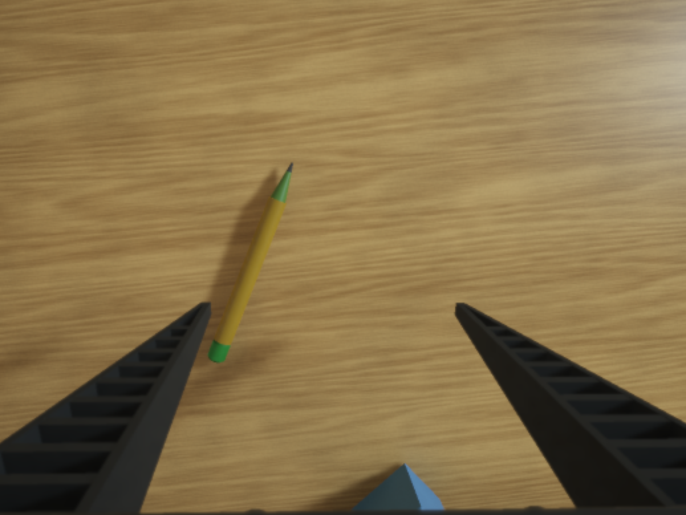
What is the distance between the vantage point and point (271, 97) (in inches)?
6.44

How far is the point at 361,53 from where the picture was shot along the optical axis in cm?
16.4

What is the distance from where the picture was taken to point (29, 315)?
166 mm

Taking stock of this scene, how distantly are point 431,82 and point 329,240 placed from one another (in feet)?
0.245

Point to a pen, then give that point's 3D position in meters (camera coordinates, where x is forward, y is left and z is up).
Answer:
(250, 270), at (0.165, 0.037, -0.005)

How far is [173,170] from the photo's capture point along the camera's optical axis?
164mm

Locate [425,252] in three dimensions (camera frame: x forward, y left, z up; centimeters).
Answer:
(17.8, -3.3, 0.2)

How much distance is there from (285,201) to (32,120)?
104mm

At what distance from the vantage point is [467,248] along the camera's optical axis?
180 mm

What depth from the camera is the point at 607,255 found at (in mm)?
186

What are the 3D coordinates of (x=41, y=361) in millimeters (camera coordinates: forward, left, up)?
(170, 126, -43)

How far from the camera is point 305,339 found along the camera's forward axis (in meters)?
0.179

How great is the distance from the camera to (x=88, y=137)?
0.159m
